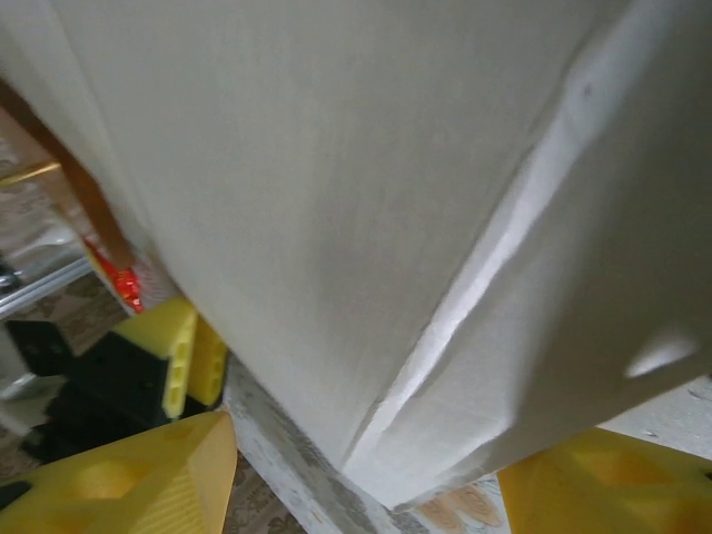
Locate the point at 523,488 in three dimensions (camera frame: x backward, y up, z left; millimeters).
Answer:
(-79, -41, -30)

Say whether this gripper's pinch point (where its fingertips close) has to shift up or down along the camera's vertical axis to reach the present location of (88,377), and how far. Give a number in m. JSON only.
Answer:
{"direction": "down", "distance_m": 0.021}

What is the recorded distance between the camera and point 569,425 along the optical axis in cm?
7.4

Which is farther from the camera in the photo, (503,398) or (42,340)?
(42,340)

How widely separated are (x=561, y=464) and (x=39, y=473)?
0.268 feet

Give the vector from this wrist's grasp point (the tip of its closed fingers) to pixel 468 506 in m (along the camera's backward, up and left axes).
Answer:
(-0.079, -0.060, -0.043)

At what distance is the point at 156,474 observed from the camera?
0.218ft

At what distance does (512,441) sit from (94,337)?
83.3 cm

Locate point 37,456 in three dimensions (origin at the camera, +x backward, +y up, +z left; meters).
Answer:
(-0.212, -0.094, 0.159)

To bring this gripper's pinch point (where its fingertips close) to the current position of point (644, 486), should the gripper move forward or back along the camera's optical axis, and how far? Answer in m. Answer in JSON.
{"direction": "back", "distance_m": 0.032}

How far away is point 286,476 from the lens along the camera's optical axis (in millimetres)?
464

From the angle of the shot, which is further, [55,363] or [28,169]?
[28,169]

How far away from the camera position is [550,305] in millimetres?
63

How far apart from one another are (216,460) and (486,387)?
5.4 cm

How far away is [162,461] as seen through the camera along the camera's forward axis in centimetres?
7.0

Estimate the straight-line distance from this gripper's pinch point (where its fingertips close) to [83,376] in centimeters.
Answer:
19.1

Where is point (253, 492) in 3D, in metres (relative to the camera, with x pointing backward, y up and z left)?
(-0.691, -0.362, 0.170)

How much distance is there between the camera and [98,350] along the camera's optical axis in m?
0.224

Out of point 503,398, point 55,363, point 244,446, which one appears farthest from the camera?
point 244,446

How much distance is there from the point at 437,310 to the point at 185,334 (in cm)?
19.6

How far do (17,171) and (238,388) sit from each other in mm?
273

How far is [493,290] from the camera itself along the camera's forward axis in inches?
2.72

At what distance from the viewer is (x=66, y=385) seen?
0.731 feet

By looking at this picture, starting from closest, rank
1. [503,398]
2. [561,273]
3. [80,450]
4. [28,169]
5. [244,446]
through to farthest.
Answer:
[561,273], [503,398], [80,450], [28,169], [244,446]

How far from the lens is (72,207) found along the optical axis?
36.7cm

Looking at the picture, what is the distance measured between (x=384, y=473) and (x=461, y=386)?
0.086 m

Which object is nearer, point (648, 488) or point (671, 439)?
point (648, 488)
